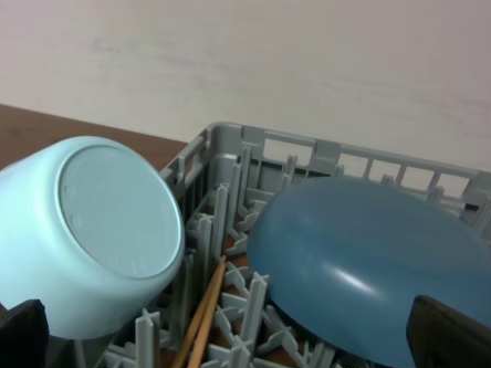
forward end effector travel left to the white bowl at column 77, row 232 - 7 cm
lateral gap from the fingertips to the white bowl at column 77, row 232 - left 7 cm
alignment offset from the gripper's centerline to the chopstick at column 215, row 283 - left 1 cm and down 13 cm
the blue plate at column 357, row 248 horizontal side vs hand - right
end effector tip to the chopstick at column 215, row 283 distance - 23 cm
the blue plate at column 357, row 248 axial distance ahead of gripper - 13 cm
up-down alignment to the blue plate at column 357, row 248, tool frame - down 6 cm
